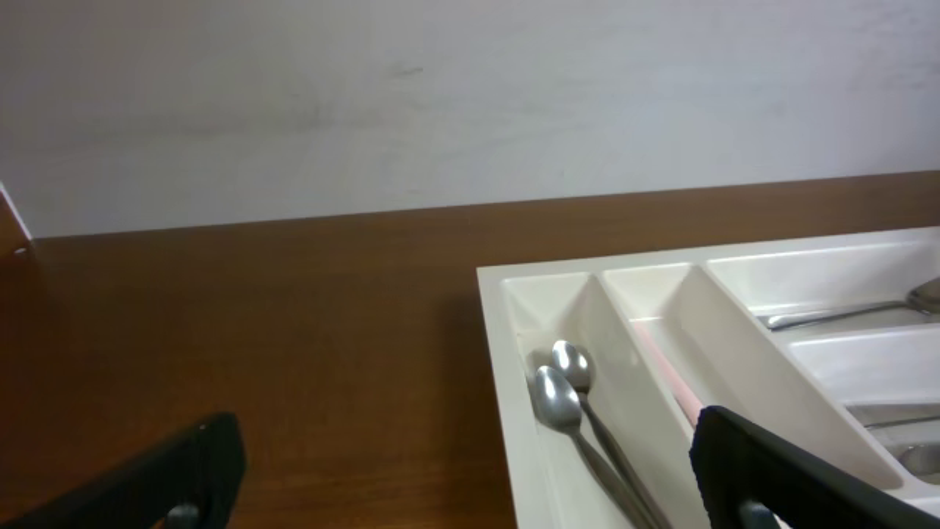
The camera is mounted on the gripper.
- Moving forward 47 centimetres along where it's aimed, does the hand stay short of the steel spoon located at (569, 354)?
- No
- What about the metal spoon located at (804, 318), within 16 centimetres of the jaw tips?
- No
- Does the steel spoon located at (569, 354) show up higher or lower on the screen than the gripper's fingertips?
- Higher
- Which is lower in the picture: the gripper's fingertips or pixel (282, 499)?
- Pixel (282, 499)
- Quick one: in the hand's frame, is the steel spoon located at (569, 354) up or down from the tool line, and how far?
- Down: 12.7 centimetres
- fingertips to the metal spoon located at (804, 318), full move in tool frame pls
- Right: 26.9 centimetres; down: 13.4 centimetres; forward: 25.4 centimetres
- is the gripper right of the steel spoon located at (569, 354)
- No
